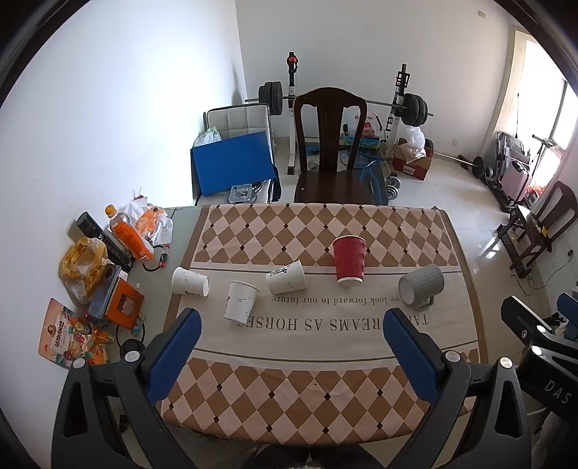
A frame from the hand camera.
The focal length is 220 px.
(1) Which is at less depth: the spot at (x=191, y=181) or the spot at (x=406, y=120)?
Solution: spot at (x=191, y=181)
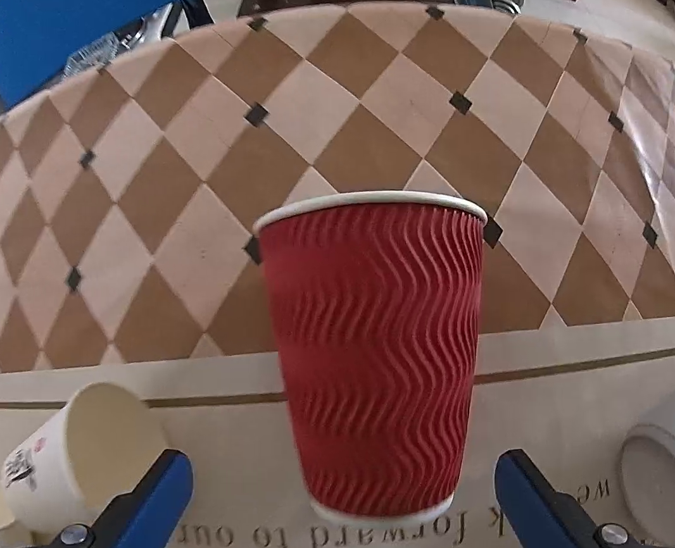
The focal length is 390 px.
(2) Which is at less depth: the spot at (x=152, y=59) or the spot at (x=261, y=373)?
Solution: spot at (x=261, y=373)
